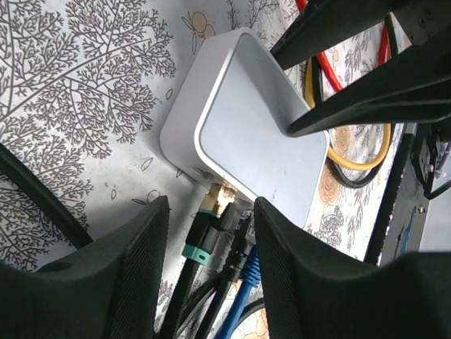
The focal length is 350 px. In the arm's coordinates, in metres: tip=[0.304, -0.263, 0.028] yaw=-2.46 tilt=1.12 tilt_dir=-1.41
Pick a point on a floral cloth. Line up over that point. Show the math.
Floral cloth: at (55, 43)
Going straight down, the gripper lands at: (184, 197)
Offset right in the image ≈ -0.061 m
Offset up in the image ≈ 0.057 m
Image right, in the arm's axes = (cos(yaw), sin(yaw)) = (cos(-2.46), sin(-2.46)) = (-0.777, -0.630)
Image up, in the arm's axes = (-sin(yaw), cos(yaw)) = (0.630, -0.777)
Move = offset right * image right + offset up * image up = -0.061 * (-0.777, -0.630) + 0.057 * (0.630, -0.777) = (0.083, -0.006) m
Target = tip + move = (0.304, -0.263) + (0.083, -0.006) = (0.387, -0.269) m
Length of the move = sqrt(0.083^2 + (-0.006)^2) = 0.083 m
Lined up before the move (within 0.02 m)? 0.083 >= 0.02, so no
